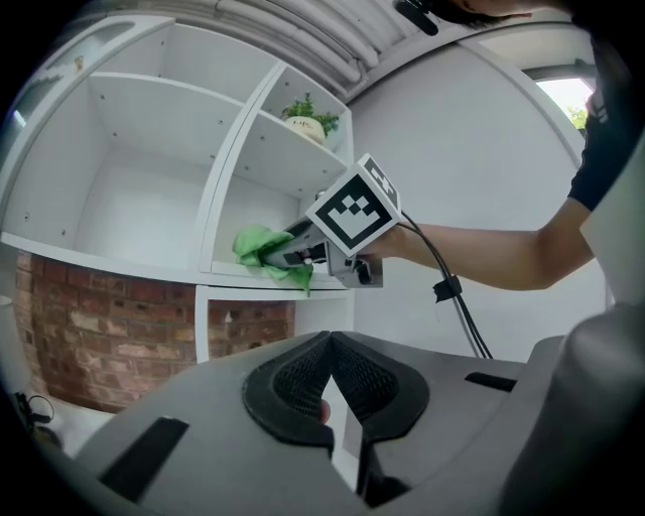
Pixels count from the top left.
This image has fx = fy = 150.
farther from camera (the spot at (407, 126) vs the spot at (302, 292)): the spot at (407, 126)
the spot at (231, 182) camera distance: 39.1 cm
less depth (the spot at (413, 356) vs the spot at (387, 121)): the spot at (413, 356)
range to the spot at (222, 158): 18.1 cm
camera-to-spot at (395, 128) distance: 65.2 cm
